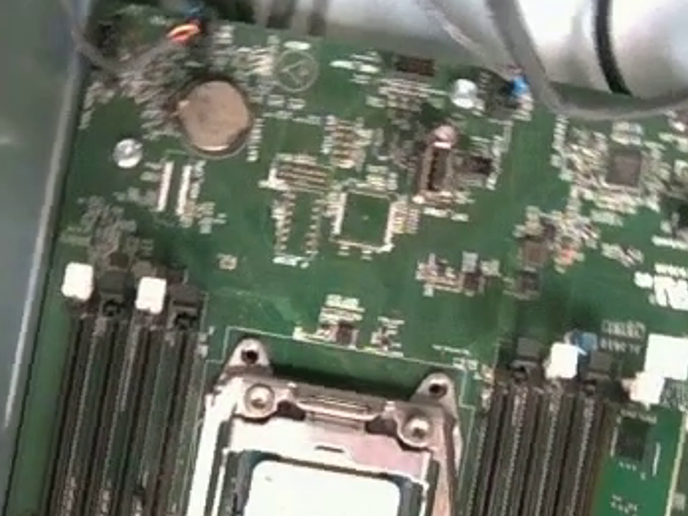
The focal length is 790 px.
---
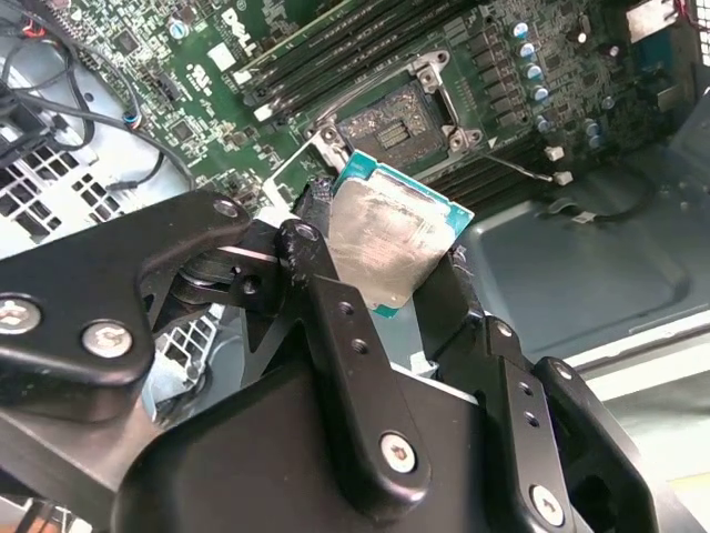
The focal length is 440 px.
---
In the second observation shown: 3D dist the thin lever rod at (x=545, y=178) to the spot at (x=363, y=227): 8.3 inches
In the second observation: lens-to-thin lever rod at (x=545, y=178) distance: 11.9 inches
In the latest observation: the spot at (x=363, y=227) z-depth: 5.6 inches
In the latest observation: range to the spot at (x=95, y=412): 2.3 inches
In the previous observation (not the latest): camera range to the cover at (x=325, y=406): 8.8 inches
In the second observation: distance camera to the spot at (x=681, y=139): 9.3 inches
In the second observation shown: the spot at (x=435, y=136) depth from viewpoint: 11.4 inches
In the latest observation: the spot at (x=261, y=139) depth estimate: 11.7 inches
